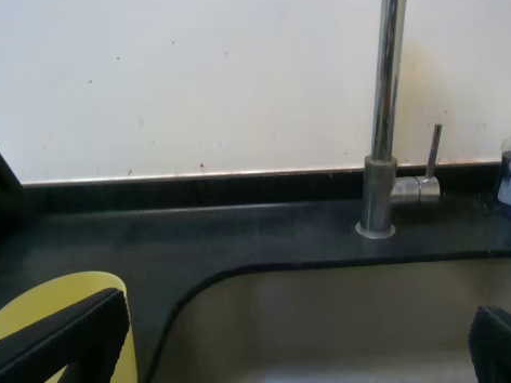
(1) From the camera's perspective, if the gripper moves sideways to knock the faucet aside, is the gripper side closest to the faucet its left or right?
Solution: Right
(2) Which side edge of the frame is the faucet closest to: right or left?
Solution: Right
